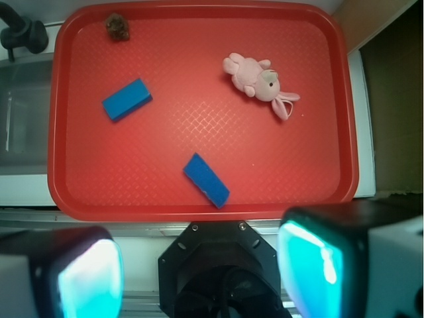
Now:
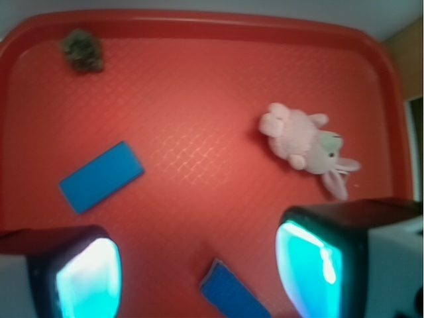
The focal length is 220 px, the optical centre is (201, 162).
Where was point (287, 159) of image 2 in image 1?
[244, 90]
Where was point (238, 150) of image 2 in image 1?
[213, 87]
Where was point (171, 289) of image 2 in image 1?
[166, 172]
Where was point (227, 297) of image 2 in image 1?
[201, 177]
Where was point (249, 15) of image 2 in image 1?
[223, 0]
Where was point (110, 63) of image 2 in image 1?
[134, 34]
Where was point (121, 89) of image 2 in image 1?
[140, 50]
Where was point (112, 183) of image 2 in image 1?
[132, 102]
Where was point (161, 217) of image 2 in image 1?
[161, 127]
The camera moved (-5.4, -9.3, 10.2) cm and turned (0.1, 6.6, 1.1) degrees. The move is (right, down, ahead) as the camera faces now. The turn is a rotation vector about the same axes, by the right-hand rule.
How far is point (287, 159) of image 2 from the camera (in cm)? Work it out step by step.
In image 1: (244, 90)
Lens distortion: small
Corrected for the turn = (244, 90) rotated by (-0.1, -6.6, -1.1) degrees = (217, 91)
Parallax in x = 217 - 287 = -70 px
Pixels from centre = 217 - 201 = 16 px
Depth = (focal length * move right - pixels from centre * move ahead) / parallax = (220 * (-5.4) - 16 * 10.2) / (-70) = (-1188 - 163.2) / (-70) = -1351.2 / (-70) = 19.3 cm
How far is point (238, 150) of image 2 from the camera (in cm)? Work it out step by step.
In image 1: (213, 87)
Lens distortion: small
Corrected for the turn = (213, 87) rotated by (-0.1, -6.6, -1.1) degrees = (186, 87)
Parallax in y = 87 - 150 = -63 px
Pixels from centre = 87 - 162 = -75 px
Depth = (focal length * move down - pixels from centre * move ahead) / parallax = (220 * (-9.3) - (-75) * 10.2) / (-63) = (-2046 - (-765)) / (-63) = -1281 / (-63) = 20.3 cm
